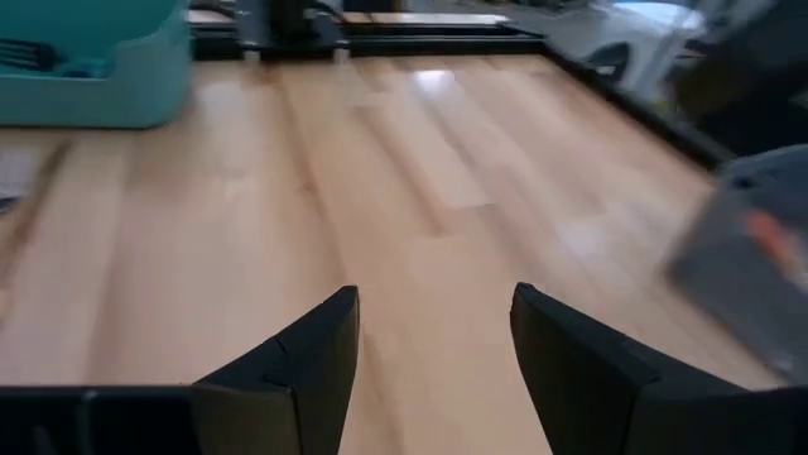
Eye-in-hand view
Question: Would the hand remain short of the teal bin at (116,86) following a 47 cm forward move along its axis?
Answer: no

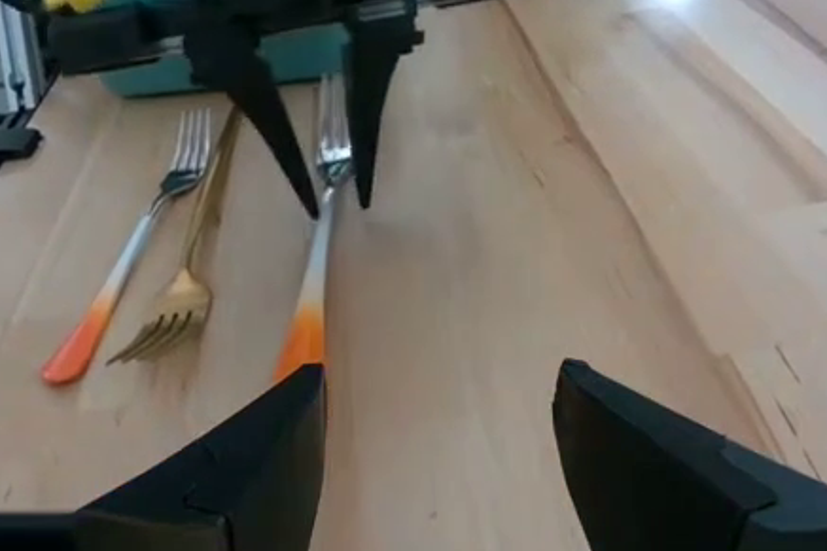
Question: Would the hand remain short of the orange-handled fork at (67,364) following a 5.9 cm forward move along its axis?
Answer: yes

